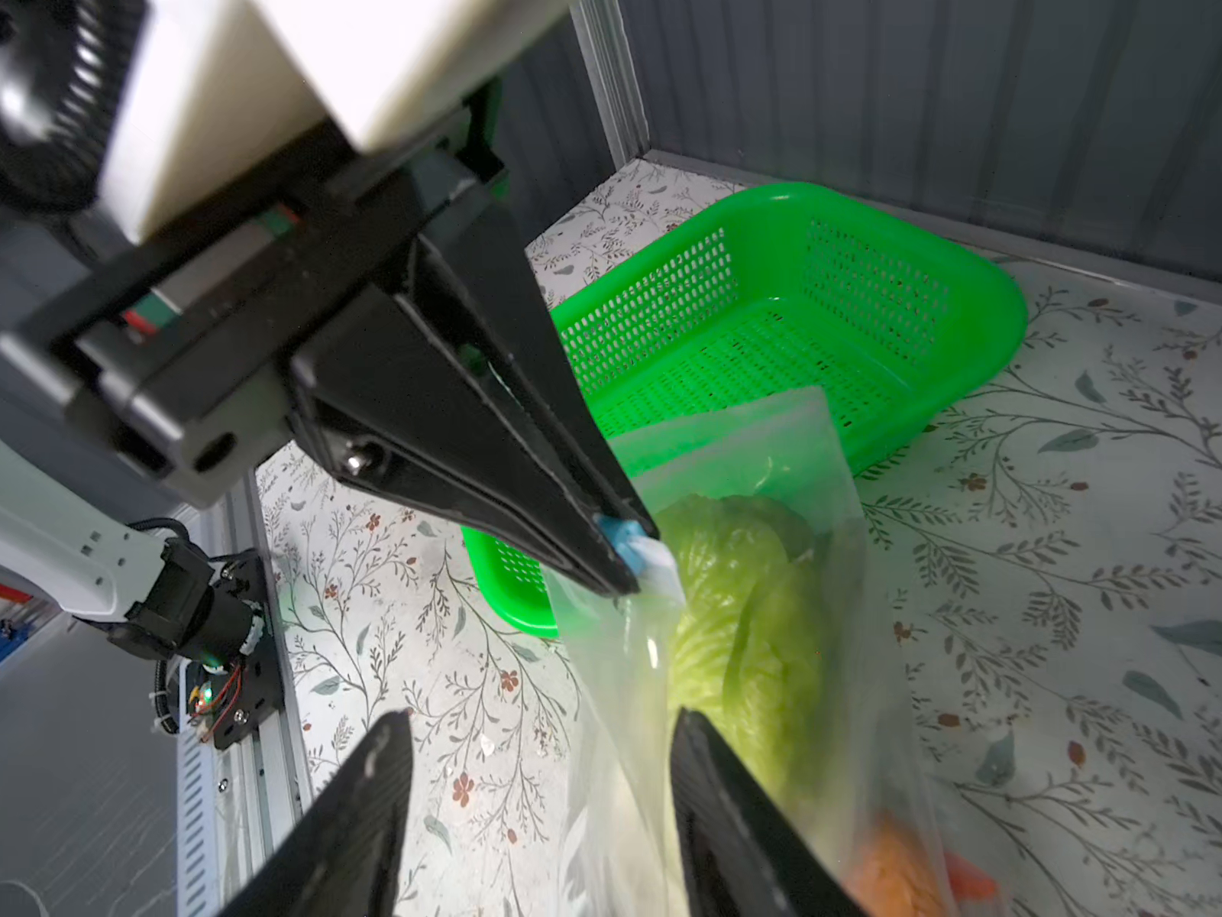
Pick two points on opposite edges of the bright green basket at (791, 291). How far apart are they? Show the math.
Real span ~ 30.6 cm
Opposite edges: (580, 293), (1013, 354)
Span in the image = sqrt((1013 - 580)**2 + (354 - 293)**2) = 437 px
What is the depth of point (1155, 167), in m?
0.362
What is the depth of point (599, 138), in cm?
79.9
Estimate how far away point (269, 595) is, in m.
0.563
